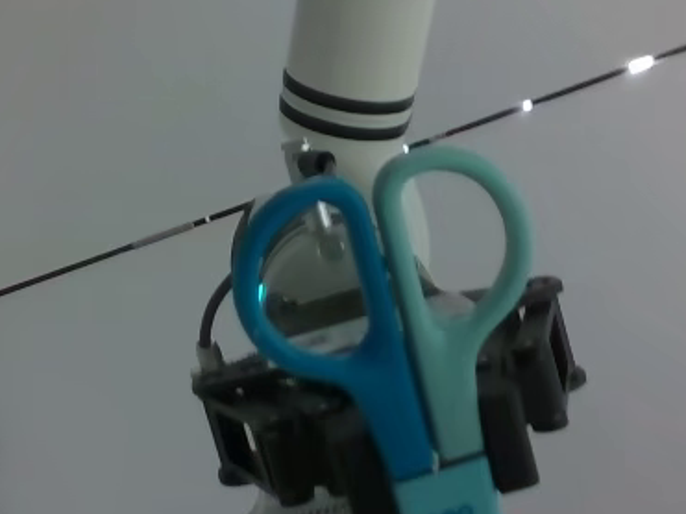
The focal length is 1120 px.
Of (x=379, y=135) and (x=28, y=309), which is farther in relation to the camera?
(x=28, y=309)

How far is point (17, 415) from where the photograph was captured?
76.6cm

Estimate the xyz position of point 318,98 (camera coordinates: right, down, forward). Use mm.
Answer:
(-9, -57, 406)

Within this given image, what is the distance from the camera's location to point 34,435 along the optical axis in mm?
769

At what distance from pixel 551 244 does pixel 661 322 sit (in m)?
0.10

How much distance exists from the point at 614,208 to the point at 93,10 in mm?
386

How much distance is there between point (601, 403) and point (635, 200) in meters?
0.15

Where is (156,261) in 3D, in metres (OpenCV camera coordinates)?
(-0.129, 0.003, 0.766)

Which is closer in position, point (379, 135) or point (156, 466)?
point (379, 135)

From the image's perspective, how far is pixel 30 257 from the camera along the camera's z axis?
0.75m

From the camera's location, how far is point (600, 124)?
800 millimetres

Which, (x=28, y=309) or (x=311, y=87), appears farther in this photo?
(x=28, y=309)

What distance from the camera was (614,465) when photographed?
32.90 inches

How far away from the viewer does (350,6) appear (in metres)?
0.39

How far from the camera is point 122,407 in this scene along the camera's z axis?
77.5 centimetres

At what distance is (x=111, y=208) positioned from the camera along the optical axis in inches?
29.59

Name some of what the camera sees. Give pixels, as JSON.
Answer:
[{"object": "scissors", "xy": [391, 293]}]

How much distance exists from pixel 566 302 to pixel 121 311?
317 mm
